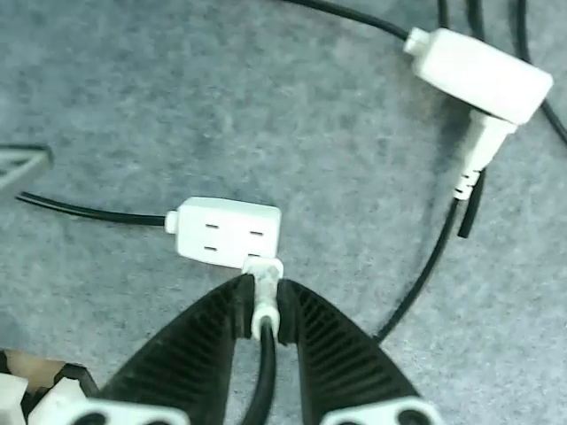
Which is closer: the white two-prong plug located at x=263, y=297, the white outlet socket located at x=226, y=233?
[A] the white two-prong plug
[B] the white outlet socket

A

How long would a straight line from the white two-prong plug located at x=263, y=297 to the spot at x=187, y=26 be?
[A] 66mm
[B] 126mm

B

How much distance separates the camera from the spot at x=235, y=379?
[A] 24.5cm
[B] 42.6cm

A

